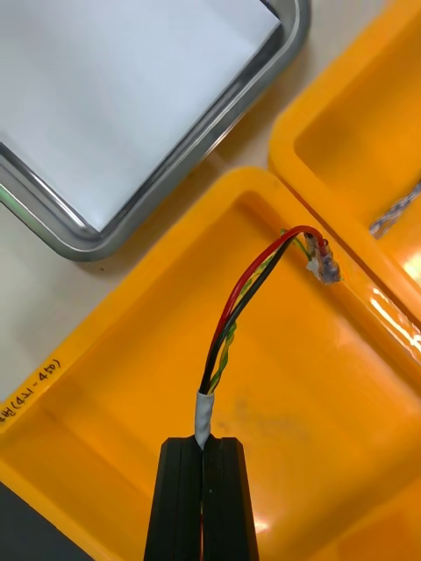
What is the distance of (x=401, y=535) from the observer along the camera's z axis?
0.978 feet

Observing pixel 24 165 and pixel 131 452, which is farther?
pixel 131 452

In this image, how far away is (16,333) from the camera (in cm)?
31.5

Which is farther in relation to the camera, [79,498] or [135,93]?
[79,498]

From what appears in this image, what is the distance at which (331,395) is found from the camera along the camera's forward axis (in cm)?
30.9

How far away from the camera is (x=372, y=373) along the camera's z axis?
0.994 ft

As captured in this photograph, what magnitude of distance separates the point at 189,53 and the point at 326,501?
1.357 ft

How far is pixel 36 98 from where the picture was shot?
27.2 centimetres

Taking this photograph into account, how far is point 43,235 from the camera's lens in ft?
0.88

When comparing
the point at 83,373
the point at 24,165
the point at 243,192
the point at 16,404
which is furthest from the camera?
the point at 83,373

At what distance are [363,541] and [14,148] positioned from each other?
46.3cm

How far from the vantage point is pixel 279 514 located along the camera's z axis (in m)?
0.34

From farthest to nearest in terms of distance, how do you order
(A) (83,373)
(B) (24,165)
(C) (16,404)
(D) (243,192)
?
(A) (83,373)
(B) (24,165)
(C) (16,404)
(D) (243,192)

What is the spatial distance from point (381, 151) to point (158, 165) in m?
0.17

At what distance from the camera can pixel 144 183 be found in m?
0.28

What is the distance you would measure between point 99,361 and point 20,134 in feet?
0.66

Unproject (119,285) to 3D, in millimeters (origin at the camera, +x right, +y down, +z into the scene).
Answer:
(-56, 3, 234)

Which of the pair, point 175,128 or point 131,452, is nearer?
point 175,128

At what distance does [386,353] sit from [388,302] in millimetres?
93

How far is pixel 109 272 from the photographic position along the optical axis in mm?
299

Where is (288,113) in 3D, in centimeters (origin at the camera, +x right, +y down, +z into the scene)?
(5.1, -10.0, 20.7)

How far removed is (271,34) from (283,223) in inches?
5.75

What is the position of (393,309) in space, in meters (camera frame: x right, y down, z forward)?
(0.125, 0.020, 0.227)
